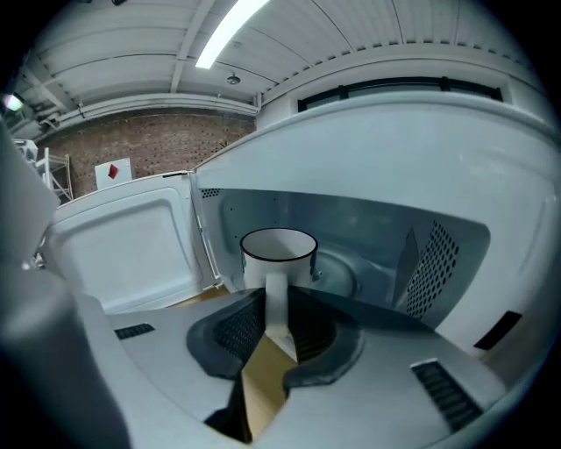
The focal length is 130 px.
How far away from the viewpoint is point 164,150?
5.816ft

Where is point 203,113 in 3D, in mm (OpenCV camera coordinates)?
(-1485, -2180, 2015)

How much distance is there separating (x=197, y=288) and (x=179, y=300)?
2.07 inches

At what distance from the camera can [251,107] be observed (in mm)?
2268

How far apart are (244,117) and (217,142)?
932mm

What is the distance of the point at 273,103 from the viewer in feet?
7.667

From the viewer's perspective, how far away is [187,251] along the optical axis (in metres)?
0.208

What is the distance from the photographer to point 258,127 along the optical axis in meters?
2.837

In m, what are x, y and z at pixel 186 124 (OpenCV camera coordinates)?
(-1.737, -1.862, 1.877)

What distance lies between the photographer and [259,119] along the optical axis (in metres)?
2.741

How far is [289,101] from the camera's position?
81.95 inches

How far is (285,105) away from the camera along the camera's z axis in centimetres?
217.7

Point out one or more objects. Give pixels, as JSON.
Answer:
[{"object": "glass turntable", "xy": [337, 279]}, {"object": "cup", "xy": [279, 253]}, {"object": "microwave", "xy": [421, 131]}, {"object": "door", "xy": [123, 245]}]

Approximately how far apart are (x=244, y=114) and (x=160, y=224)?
11.590 ft

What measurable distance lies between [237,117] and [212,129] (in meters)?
0.693
